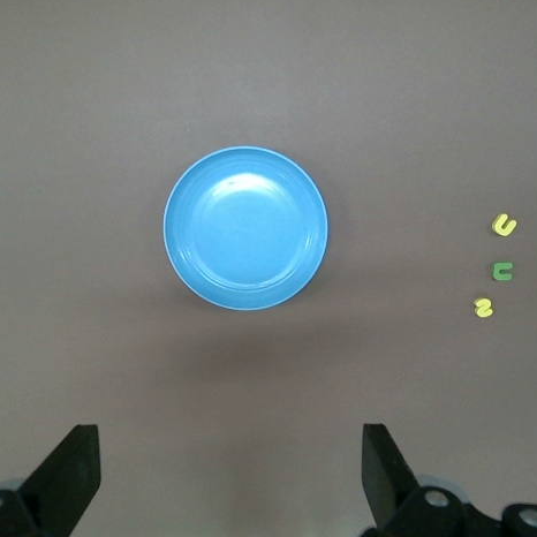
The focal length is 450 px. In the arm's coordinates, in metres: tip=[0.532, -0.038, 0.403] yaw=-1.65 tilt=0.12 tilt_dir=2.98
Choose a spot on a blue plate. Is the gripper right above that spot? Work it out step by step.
Blue plate: pixel (246, 211)
Where the gripper would land: (255, 247)
Error right in the picture ≈ -0.011 m
Error up in the picture ≈ 0.045 m
Picture right, in the arm's axes = (cos(yaw), sin(yaw)) = (cos(-1.65), sin(-1.65)) = (-0.079, -0.997)
Picture up, in the arm's axes = (-sin(yaw), cos(yaw)) = (0.997, -0.079)
Move = error right × picture right + error up × picture up = -0.011 × (-0.079, -0.997) + 0.045 × (0.997, -0.079) = (0.046, 0.007) m
New position = tip + move = (0.532, -0.038) + (0.046, 0.007) = (0.578, -0.031) m
Distance to move = √(0.046² + 0.007²) = 0.047 m
Lined up (within 0.02 m)? 0.047 ≥ 0.02, so no
